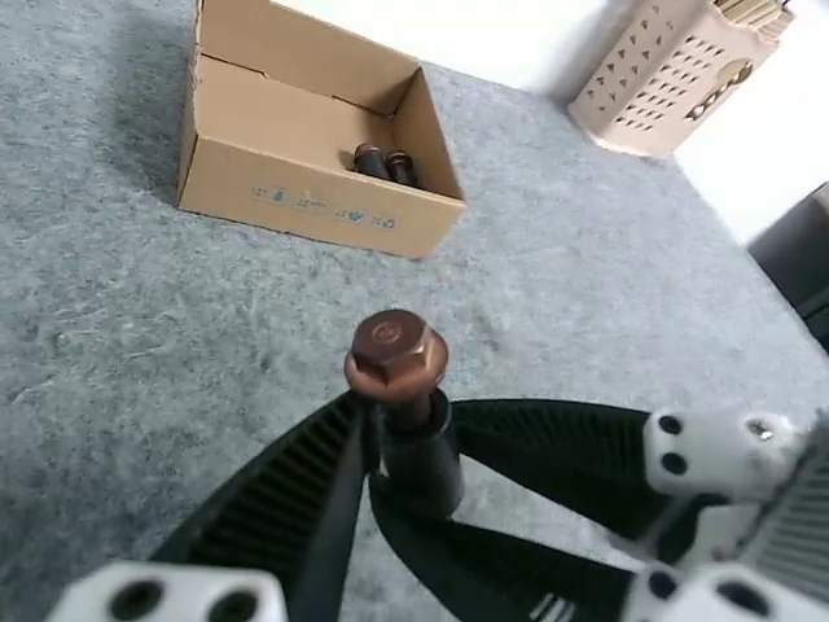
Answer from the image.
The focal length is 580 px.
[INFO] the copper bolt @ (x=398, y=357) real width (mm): 18
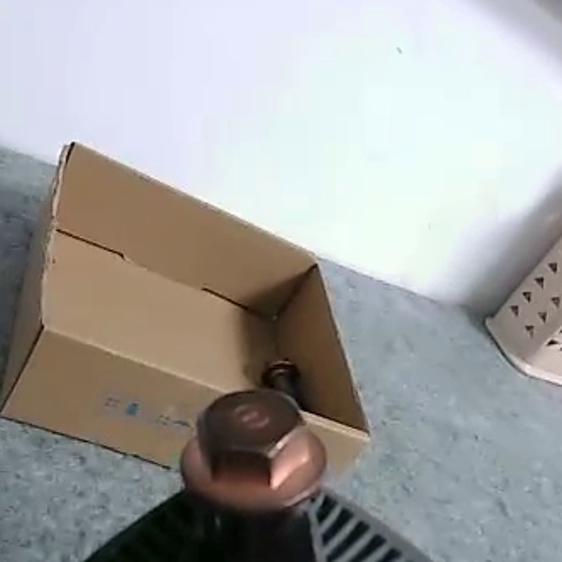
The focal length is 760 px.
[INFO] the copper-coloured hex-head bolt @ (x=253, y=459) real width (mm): 22
